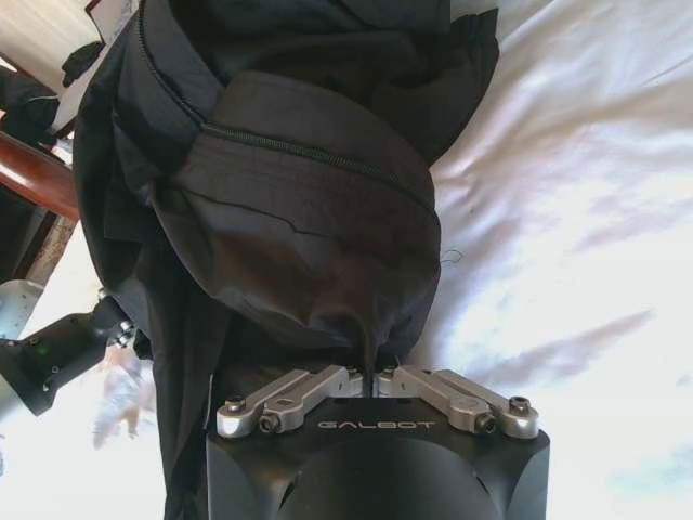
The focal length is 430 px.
how far away is point (548,425) from the camera in this shot -> Close to 20.4 centimeters.
how far away is point (448,121) from the camera in this shot -> Close to 31.4 centimeters.
distance point (448,121) and point (548,425) -> 21.5 centimeters or so.
